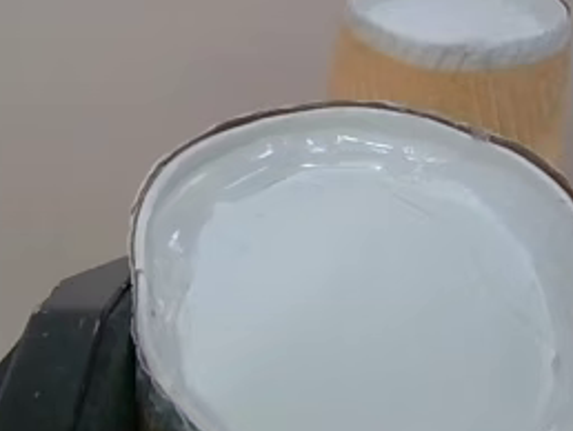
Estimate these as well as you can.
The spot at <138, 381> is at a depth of 8.2cm.
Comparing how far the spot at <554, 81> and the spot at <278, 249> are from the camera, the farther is the spot at <554, 81>.
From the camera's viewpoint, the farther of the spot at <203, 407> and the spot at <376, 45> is the spot at <376, 45>.
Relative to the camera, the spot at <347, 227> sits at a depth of 10.2cm.
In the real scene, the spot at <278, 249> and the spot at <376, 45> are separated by 12.1cm, point to point.
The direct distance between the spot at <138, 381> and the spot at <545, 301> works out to 4.2cm.
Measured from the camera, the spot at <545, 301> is 9.2cm away.
